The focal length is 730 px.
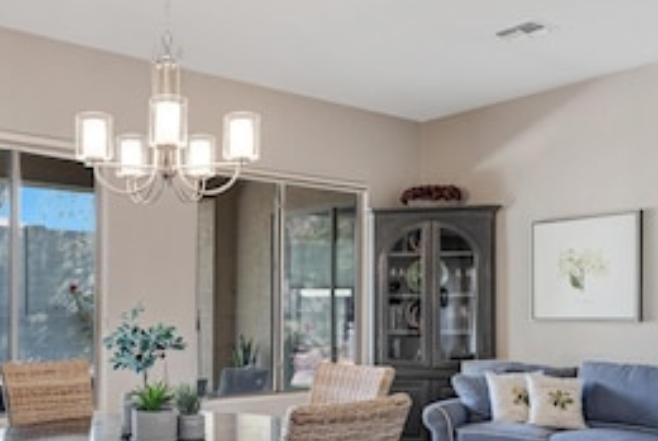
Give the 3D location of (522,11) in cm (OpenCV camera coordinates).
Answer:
(106, -116, 475)

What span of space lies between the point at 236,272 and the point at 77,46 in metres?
2.13

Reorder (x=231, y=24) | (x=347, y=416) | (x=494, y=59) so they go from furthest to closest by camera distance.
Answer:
(x=494, y=59)
(x=231, y=24)
(x=347, y=416)

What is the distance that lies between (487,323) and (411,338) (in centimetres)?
63

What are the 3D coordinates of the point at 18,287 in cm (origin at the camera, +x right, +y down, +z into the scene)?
(-196, 42, 437)

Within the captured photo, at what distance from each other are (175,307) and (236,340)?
3.02ft

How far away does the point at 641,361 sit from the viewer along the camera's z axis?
5.73m

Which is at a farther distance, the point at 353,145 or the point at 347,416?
the point at 353,145

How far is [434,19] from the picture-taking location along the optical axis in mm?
4786

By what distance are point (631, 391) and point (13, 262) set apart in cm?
422

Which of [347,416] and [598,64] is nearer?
[347,416]

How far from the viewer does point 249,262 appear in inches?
237

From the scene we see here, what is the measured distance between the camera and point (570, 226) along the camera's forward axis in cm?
618

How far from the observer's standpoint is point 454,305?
6.52m

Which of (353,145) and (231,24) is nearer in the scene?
(231,24)

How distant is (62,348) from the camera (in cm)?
453

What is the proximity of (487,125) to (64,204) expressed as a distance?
3751 millimetres

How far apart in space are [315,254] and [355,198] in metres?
0.65

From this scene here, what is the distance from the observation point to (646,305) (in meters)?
5.76

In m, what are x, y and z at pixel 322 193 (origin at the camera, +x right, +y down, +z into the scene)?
(-0.10, -0.20, 6.51)

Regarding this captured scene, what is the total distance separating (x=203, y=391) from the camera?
17.5 feet

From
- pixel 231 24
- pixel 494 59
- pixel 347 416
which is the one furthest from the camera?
pixel 494 59

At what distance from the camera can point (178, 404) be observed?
104 inches
